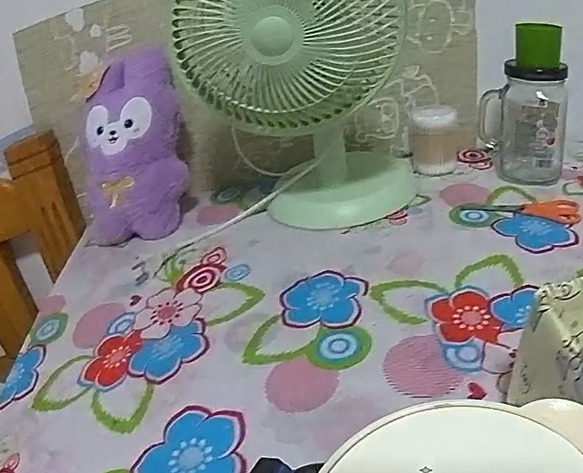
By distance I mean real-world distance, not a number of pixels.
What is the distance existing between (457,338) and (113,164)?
0.428 metres

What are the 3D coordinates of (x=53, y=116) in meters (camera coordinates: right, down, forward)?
(-0.330, -0.169, 0.661)

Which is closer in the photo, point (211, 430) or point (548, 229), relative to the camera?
point (211, 430)

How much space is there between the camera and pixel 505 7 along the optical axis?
0.604 m

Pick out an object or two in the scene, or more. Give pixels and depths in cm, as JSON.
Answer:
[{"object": "jar", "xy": [533, 131], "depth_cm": 53.8}]

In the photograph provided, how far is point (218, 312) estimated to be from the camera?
1.511ft

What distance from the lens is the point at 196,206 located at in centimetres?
67.4

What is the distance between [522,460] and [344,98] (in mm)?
408

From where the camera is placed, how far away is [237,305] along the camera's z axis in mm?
465

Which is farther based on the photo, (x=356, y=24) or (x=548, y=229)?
(x=548, y=229)

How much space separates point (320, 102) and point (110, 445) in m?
0.326

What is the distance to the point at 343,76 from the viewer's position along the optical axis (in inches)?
17.52

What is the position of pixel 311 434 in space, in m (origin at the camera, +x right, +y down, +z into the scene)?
(0.009, 0.124, 0.321)

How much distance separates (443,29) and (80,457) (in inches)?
23.76

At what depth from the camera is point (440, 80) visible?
65.3cm

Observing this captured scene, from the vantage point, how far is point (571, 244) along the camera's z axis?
44.6 centimetres

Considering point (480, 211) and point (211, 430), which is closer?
point (211, 430)

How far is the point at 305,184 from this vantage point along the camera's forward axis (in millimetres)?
604
